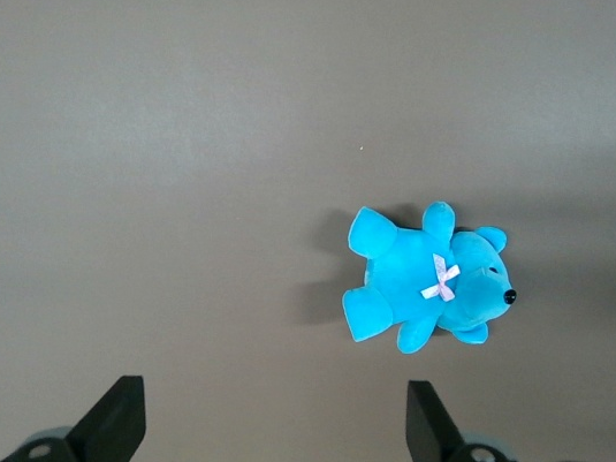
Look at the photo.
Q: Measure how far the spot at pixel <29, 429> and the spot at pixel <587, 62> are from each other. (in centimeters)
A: Around 86.7 centimeters.
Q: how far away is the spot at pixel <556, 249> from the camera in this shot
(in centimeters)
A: Looks like 54.5 centimeters.
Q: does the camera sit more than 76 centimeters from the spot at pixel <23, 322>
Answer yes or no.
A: no
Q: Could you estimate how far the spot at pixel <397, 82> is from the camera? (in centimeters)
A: About 52.1 centimeters.
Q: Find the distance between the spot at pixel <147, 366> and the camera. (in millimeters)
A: I'd say 593 millimeters.
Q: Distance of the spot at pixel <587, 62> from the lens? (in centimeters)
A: About 51.2 centimeters.
